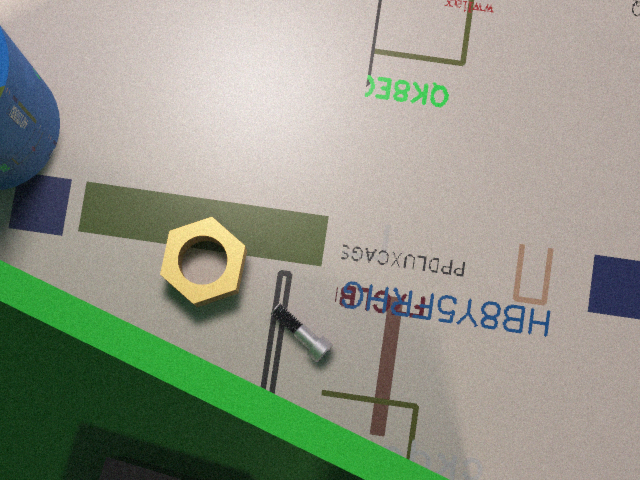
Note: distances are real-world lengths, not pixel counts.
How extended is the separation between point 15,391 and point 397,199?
0.710 feet

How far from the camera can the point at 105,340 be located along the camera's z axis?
20.23 inches

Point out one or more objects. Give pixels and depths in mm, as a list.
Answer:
- bolt (303, 333): 724 mm

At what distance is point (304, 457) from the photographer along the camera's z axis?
0.723m

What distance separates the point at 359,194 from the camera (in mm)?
744

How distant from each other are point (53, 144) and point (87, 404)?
0.436 feet

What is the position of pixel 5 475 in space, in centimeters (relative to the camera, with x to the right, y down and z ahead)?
(-15.7, 11.8, 72.2)

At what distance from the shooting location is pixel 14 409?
28.60 inches

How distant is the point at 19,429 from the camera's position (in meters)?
0.725

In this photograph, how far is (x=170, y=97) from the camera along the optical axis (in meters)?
0.751

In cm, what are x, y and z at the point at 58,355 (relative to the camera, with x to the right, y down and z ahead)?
(-13.2, 5.8, 73.0)

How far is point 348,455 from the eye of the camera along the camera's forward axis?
1.667 feet

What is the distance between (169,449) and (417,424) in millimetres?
125

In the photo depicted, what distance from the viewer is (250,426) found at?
0.725 m

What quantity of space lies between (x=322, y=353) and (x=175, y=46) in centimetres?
17.9
